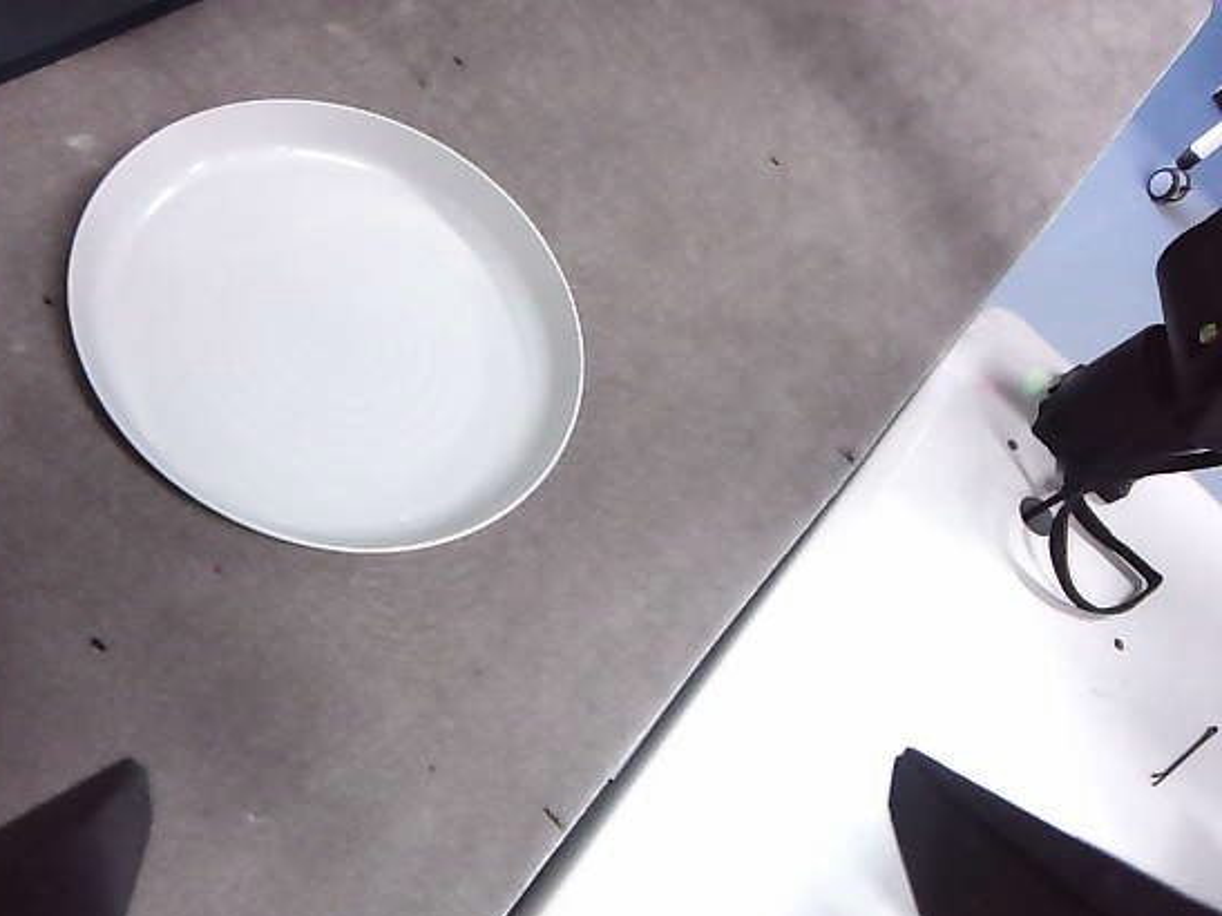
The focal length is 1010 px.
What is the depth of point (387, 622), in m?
0.353
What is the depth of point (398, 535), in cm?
35.7
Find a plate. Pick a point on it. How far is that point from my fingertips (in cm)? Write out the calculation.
Where the fingertips would meet: at (532, 781), depth ~ 12.3 cm
Plate: at (325, 325), depth ~ 38.1 cm
Forward = object depth - fingertip depth = 38.1 - 12.3 = 25.8 cm
Right of the fingertips ~ -7.6 cm
Down from the fingertips ~ -10.9 cm
Total distance = sqrt(forward**2 + right**2 + down**2) = sqrt(25.8**2 + (-7.6)**2 + (-10.9)**2) = 29.0 cm
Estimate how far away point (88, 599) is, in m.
0.320
